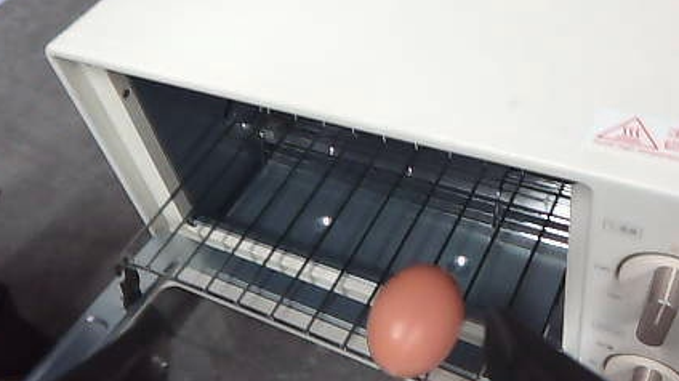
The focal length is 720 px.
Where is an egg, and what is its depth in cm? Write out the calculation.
Location: (417, 324)
Edges: (414, 264), (414, 378)
Apparent size = 378 − 264 = 114 px
Physical size ≈ 5.7 cm
Depth = focal length × physical size / apparent size = 720 × 5.7 / 114 = 36.0 cm
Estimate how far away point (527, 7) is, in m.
0.338
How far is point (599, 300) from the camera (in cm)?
30.6
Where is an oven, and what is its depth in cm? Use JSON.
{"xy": [489, 5], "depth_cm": 34.5}
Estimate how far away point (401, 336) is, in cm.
33.6
